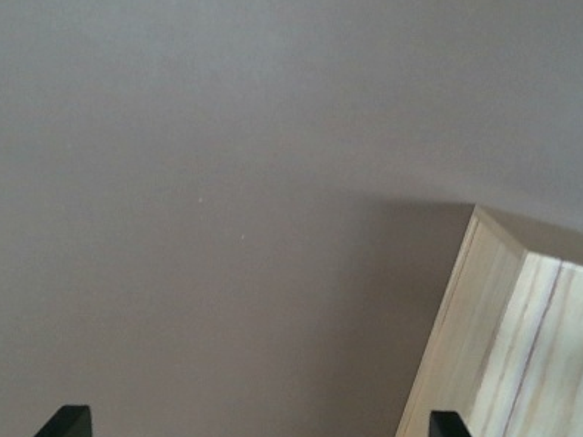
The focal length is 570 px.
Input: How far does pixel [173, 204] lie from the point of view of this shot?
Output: 69.6cm
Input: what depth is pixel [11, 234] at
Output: 72.9cm
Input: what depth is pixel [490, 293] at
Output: 50.9cm
